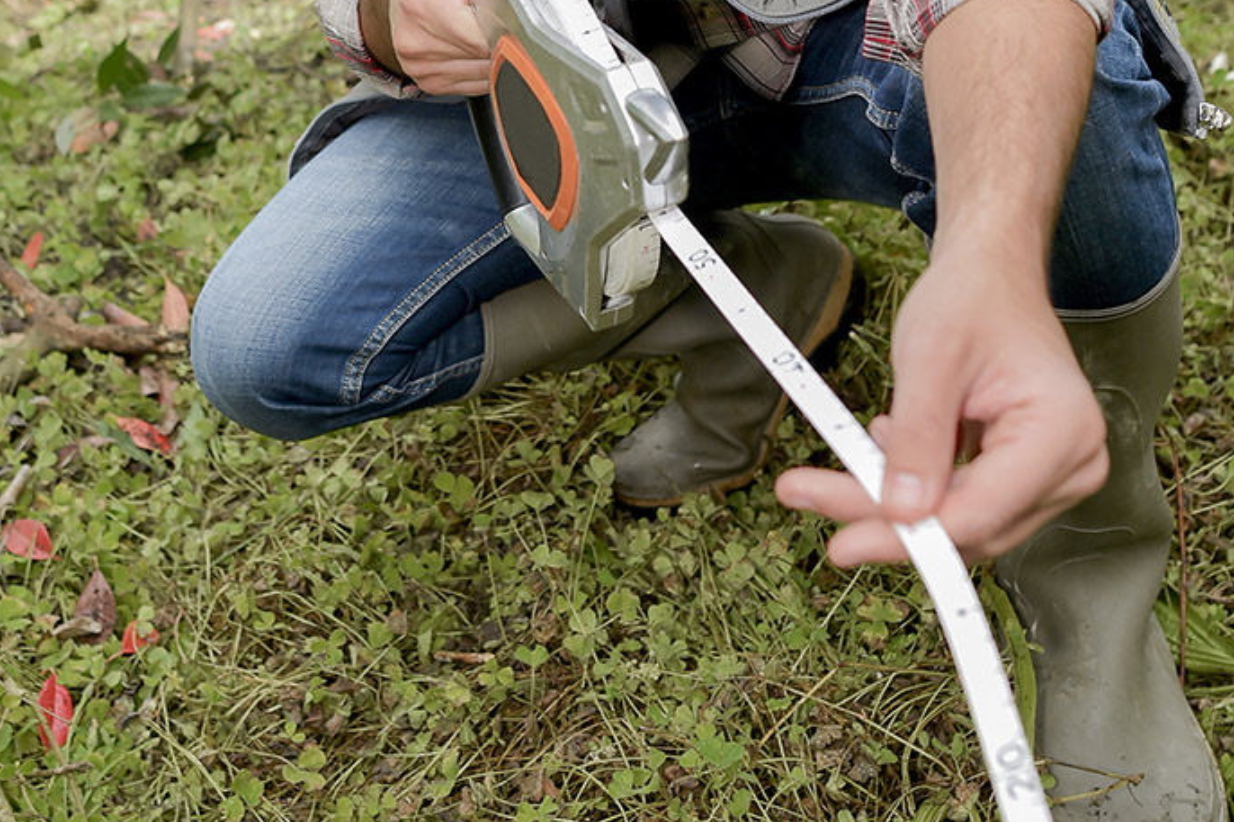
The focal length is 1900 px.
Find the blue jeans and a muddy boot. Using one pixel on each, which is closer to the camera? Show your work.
Blue jeans: at (443, 238), depth ≈ 124.8 cm
Muddy boot: at (1119, 661), depth ≈ 113.1 cm
Depths: 113.1 < 124.8
Answer: muddy boot
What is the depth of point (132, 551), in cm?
143.5
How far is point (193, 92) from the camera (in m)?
1.869
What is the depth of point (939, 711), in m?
1.196
